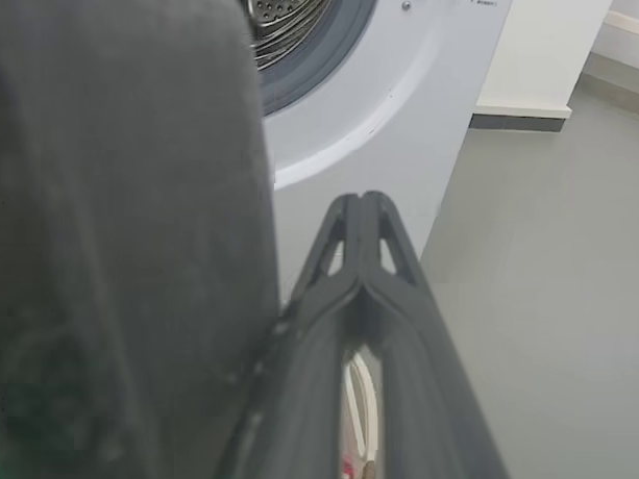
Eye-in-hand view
(1) Estimate how far from the lens the surface at (564, 467) is.
[A] 40.2 cm
[B] 63.9 cm
Solution: B
(2) Please tell me the depth of the surface at (315, 96) as seen from the camera.
[A] 51.8 cm
[B] 87.5 cm
[C] 30.7 cm
[D] 18.2 cm
Solution: A
(3) Tell me the distance from the viewpoint to the surface at (480, 213).
[A] 203.6 cm
[B] 24.7 cm
[C] 49.9 cm
[D] 100.9 cm
Solution: D
(4) Which of the surface at (511, 285) and the surface at (362, 89) is at the front, depth-wise?
[A] the surface at (511, 285)
[B] the surface at (362, 89)
Solution: B
(5) What's the camera depth reading for the surface at (638, 325)?
[A] 181.8 cm
[B] 872.7 cm
[C] 398.3 cm
[D] 82.9 cm
Solution: D
(6) Camera-to-surface at (525, 428) range?
[A] 67.2 cm
[B] 23.9 cm
[C] 40.1 cm
[D] 14.3 cm
Solution: A
(7) Checking: how far is the surface at (315, 96) from the surface at (511, 285)?
[A] 30.7 cm
[B] 53.5 cm
Solution: B
